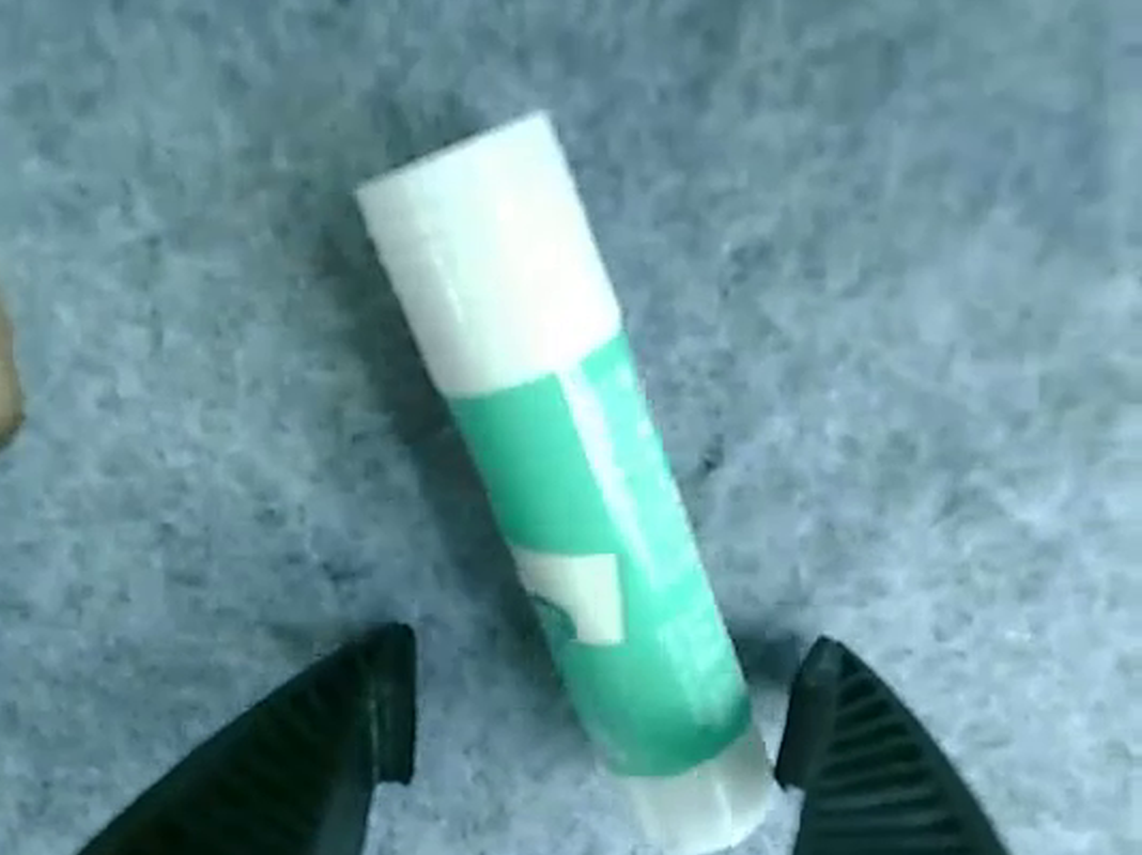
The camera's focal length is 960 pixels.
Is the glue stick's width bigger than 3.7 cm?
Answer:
Nope.
